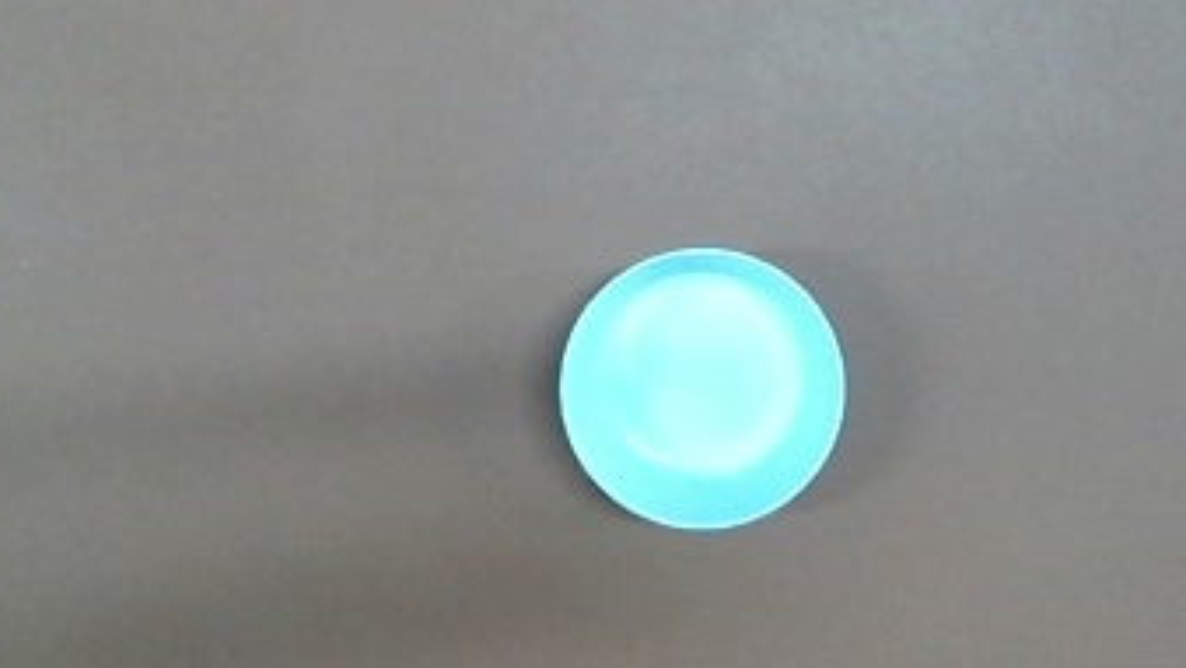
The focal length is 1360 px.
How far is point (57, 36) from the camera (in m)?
0.598
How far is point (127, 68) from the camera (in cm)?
59.9
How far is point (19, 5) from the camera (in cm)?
59.6
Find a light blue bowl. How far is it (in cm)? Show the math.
Position in the image: (701, 386)
Edges: (561, 389), (844, 389)
Apparent size = 844 − 561 = 283 px
True size ≈ 12.4 cm
Depth = focal length × true size ÷ apparent size = 1360 × 12.4 ÷ 283 = 59.6 cm
